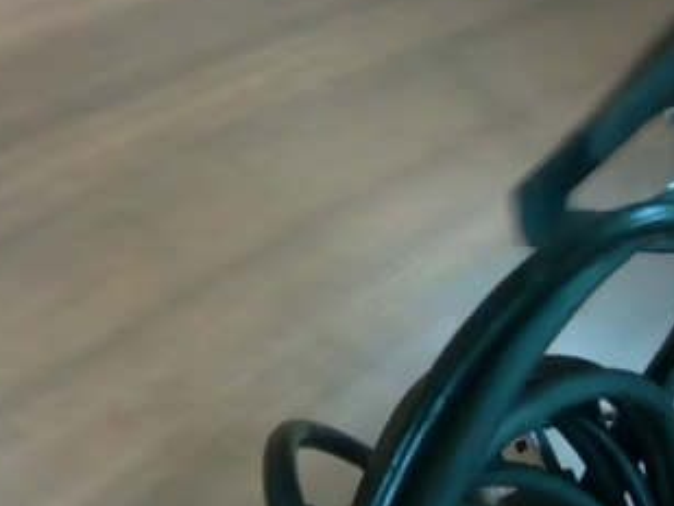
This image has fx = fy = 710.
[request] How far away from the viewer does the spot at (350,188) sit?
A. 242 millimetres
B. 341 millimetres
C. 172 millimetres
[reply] B
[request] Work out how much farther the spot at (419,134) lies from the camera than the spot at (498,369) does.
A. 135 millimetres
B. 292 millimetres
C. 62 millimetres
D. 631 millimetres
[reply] B
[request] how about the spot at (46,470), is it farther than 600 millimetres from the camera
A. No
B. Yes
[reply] A
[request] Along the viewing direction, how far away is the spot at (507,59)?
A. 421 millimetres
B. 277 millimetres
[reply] A
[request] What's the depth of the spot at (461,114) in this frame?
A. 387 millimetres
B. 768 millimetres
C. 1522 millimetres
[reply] A
